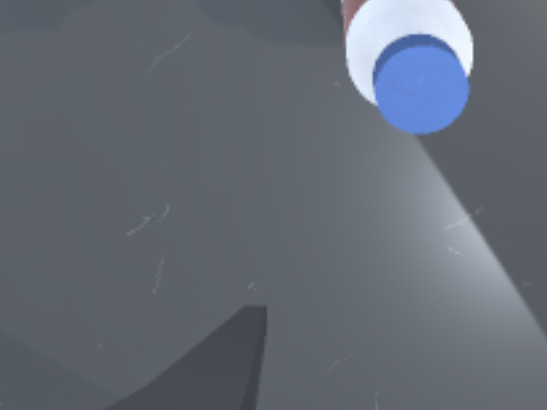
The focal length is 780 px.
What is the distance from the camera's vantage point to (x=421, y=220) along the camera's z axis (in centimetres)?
39.8

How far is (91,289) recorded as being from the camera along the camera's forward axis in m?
0.43

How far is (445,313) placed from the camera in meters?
0.43

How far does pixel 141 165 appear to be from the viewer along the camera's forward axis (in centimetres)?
39.1

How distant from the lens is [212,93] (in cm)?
37.0

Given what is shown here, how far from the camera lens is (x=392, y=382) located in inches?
17.83

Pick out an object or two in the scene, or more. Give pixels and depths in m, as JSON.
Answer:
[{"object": "bottle", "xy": [405, 43], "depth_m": 0.239}]
